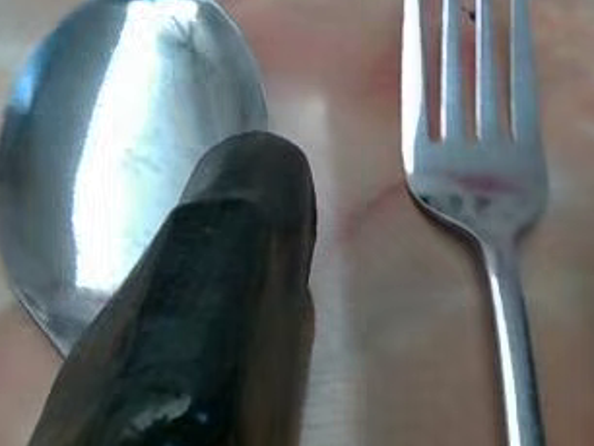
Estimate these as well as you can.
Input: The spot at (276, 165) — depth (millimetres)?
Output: The depth is 92 mm.
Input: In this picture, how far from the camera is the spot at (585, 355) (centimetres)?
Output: Around 11.1 cm.
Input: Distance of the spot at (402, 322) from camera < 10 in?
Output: Yes.
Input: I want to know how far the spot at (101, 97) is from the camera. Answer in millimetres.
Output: Close to 126 mm.
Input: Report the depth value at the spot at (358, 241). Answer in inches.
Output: It's 4.8 in away.
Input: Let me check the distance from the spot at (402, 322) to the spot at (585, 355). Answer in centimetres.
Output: They're about 2.7 cm apart.
